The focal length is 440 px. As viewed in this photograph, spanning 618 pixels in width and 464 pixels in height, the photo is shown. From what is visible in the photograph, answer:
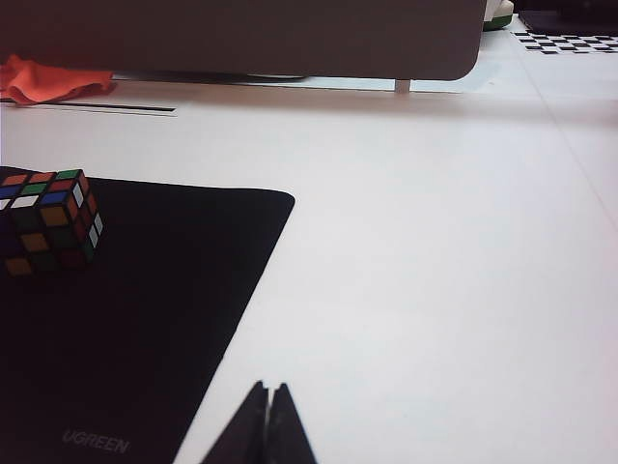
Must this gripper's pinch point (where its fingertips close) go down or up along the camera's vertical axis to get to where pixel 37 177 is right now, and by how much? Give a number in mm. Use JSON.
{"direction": "up", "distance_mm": 79}

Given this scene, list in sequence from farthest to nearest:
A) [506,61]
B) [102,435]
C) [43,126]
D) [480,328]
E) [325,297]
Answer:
[506,61]
[43,126]
[325,297]
[480,328]
[102,435]

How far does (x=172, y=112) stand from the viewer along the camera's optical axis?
64.0 centimetres

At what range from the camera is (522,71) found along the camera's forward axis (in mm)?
766

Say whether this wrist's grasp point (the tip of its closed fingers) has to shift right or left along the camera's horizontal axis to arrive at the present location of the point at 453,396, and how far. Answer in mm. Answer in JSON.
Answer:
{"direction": "right", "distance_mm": 86}

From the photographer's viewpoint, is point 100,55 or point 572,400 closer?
point 572,400

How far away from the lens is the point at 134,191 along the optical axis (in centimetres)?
44.1

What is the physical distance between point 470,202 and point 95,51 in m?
0.685

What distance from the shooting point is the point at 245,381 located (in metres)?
0.255

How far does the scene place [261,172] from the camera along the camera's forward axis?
474 mm

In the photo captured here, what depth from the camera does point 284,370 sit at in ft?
0.858

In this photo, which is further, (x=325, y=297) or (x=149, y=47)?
(x=149, y=47)

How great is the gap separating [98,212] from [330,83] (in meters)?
0.462

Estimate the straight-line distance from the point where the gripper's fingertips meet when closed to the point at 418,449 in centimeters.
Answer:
15.6

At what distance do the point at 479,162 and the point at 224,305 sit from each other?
0.326 m

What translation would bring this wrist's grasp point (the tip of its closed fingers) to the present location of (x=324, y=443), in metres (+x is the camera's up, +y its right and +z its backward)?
(-0.071, 0.014, -0.128)

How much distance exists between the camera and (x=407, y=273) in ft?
1.091

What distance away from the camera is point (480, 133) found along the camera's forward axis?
21.56 inches

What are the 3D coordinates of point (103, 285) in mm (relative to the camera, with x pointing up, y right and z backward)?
(-40, -155, -324)

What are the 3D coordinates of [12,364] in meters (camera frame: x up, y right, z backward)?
(-0.081, -0.182, -0.265)

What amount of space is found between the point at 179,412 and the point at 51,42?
2.552ft

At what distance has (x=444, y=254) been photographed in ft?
1.146

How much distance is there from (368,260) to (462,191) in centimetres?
14.6

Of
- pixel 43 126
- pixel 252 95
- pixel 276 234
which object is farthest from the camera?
pixel 252 95

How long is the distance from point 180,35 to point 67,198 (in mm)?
486

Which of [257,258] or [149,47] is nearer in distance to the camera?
[257,258]

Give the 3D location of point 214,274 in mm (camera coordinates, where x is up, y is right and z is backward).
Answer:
(-33, -75, -332)
